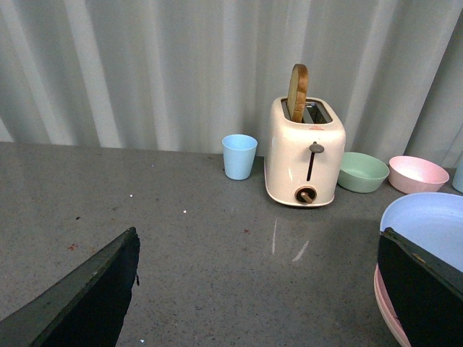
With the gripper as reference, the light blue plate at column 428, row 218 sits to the right.
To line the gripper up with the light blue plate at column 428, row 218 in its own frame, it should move 274 mm right and 186 mm down.
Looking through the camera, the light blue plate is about 410 mm away.
